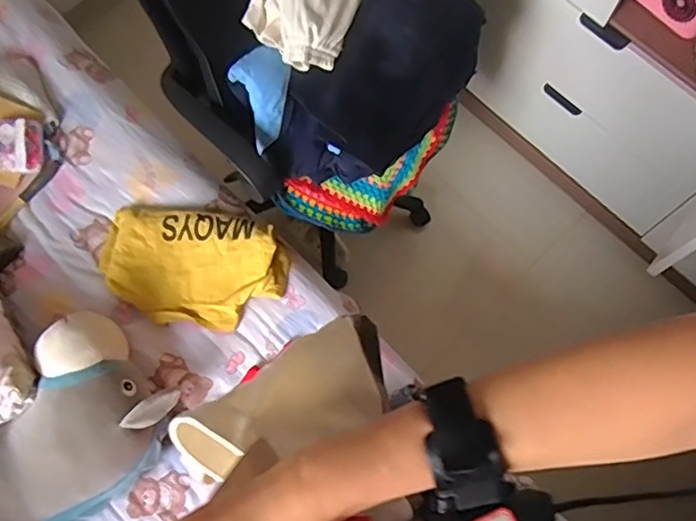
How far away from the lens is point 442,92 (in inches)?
49.95

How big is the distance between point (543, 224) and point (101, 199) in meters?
1.210

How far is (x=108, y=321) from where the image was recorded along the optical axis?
1196 mm

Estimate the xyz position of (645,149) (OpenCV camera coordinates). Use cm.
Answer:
(74.3, -27.5, 150.5)

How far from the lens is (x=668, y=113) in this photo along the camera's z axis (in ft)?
4.529

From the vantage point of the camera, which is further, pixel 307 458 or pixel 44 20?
pixel 44 20

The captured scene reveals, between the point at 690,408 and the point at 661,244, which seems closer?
the point at 690,408

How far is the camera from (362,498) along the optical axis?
299 mm

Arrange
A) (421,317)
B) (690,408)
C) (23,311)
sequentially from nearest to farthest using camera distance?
(690,408)
(23,311)
(421,317)

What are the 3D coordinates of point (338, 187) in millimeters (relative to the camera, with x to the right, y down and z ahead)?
(-19, -151, 1267)

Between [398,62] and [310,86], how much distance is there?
0.630 ft

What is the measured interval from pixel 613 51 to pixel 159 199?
42.24 inches

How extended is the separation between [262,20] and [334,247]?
0.763 m

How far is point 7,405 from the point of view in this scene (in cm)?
107.2

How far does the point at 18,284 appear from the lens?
1295 millimetres

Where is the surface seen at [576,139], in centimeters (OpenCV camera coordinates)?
(63.2, -33.2, 167.2)

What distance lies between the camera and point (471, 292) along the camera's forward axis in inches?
74.34

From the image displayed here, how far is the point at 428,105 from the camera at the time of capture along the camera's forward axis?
1.270m

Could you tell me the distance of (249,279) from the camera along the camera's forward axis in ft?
4.124

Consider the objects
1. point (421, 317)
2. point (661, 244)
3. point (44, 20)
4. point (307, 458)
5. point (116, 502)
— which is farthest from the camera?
point (421, 317)

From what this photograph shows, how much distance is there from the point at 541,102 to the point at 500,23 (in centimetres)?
23.9

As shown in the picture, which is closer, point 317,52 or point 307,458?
point 307,458

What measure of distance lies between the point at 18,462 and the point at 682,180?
157.6 cm
